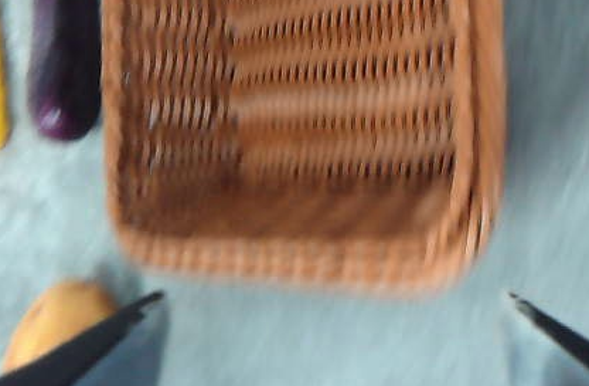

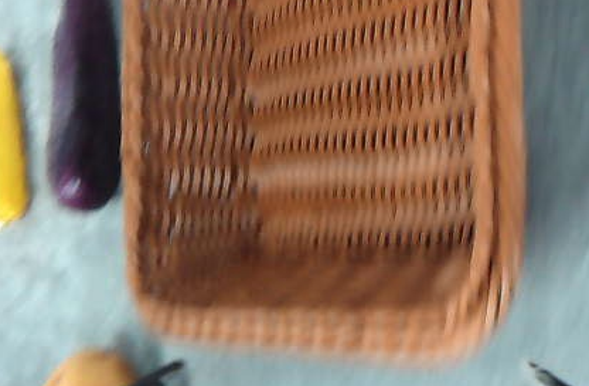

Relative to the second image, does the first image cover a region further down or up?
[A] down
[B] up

A

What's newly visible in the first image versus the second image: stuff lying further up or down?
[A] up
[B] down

B

